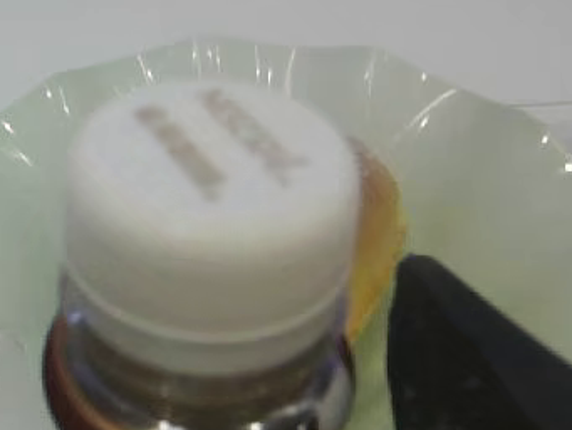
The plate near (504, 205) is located 209 mm from the end effector's fingertips.
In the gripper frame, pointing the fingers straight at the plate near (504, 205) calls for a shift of 114 mm right and 69 mm down.
